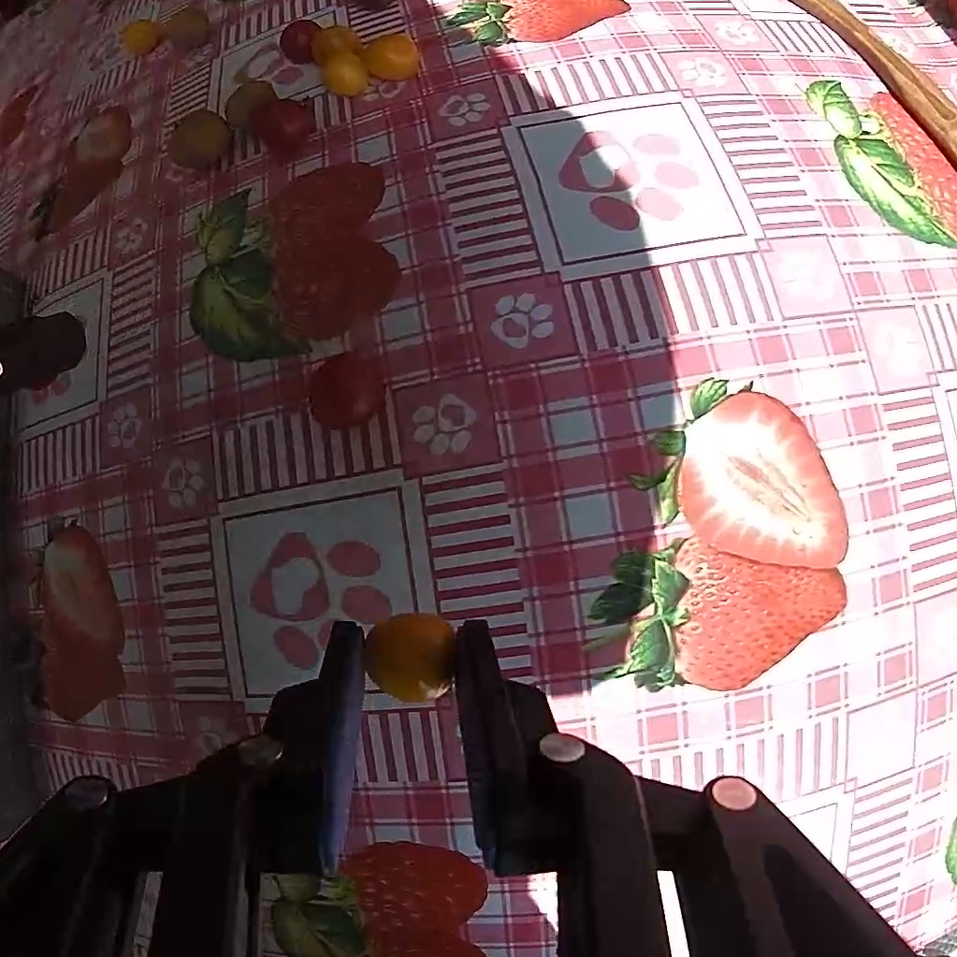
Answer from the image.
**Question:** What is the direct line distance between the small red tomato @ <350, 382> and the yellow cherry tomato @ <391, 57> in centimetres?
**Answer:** 13.6cm

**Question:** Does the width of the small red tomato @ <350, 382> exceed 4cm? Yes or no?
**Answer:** No

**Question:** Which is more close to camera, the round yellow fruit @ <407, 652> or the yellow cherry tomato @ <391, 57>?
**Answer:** The round yellow fruit

